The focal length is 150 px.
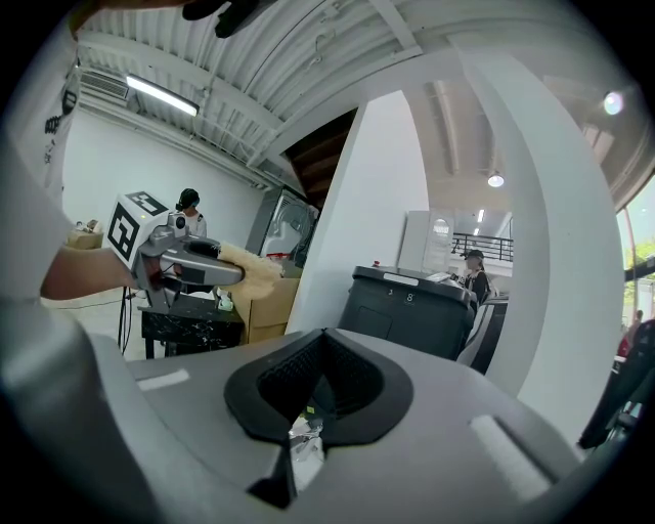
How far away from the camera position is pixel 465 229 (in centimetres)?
418.9

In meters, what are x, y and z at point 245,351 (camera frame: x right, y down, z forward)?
(-0.043, 0.051, 0.069)

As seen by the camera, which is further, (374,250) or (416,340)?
(374,250)

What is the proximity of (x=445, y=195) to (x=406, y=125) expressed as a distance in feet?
10.506

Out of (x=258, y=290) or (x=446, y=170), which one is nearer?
(x=258, y=290)

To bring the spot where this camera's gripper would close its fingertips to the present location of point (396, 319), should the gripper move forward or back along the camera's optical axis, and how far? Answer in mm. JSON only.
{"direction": "forward", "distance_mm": 434}

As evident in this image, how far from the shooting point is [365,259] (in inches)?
43.13

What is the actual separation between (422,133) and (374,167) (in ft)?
8.199

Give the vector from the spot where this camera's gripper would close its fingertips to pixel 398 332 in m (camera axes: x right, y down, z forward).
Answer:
(0.279, 0.236, 0.415)

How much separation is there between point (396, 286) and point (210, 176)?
346.4 cm

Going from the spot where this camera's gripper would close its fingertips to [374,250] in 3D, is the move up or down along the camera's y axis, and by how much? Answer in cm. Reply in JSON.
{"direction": "up", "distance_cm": 9.8}

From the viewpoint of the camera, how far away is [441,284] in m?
0.437

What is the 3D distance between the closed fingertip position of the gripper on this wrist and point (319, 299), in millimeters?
748

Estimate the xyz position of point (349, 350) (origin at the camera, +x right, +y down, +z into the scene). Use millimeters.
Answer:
(13, 53, 78)

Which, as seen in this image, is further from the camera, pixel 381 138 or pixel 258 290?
pixel 381 138

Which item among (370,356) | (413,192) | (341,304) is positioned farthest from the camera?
(413,192)

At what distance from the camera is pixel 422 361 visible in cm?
6.1

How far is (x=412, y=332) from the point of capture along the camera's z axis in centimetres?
49.1

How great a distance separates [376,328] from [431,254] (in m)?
1.268

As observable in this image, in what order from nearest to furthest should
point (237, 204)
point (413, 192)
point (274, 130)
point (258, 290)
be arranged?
1. point (258, 290)
2. point (274, 130)
3. point (413, 192)
4. point (237, 204)

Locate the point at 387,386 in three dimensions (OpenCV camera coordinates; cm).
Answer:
(2.4, 5.2, 4.8)

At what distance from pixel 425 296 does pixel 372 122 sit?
1.283 meters

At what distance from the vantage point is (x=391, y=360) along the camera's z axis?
0.065 m

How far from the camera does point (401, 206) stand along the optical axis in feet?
4.898

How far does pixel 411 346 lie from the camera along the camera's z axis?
477mm

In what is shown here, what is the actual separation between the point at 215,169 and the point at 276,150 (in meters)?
1.550

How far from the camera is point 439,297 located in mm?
476
